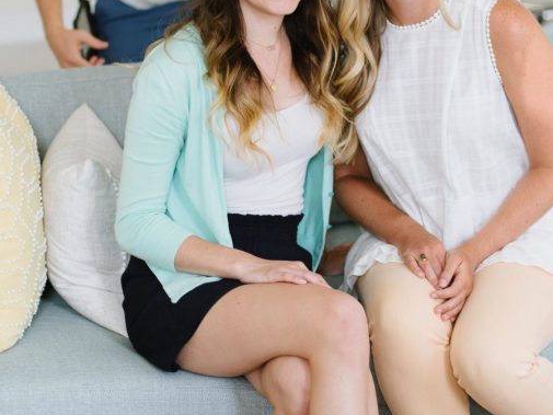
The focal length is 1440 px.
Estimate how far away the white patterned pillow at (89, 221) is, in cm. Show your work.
Opposite edges: (84, 105), (93, 323)
Real size: about 35.6 cm
Size in the image = sqrt((93 - 84)^2 + (323 - 105)^2) = 218 px
Depth = focal length * real size / size in the image = 1440 * 35.6 / 218 = 235.2 cm
